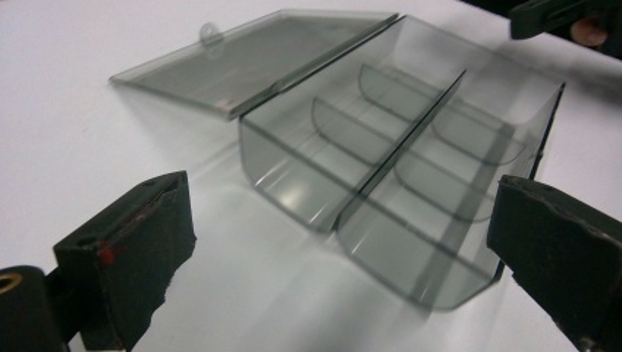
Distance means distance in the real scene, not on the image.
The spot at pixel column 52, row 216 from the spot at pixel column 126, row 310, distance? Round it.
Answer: 13 centimetres
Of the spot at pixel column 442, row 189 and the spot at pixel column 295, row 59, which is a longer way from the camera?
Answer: The spot at pixel column 295, row 59
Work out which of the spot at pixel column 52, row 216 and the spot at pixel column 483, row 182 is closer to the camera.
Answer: The spot at pixel column 52, row 216
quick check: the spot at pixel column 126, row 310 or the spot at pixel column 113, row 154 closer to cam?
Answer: The spot at pixel column 126, row 310
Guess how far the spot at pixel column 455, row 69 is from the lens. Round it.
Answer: 25 centimetres
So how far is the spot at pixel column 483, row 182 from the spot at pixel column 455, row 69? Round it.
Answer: 10 centimetres
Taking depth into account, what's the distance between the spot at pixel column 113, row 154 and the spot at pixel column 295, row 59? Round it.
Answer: 16 centimetres
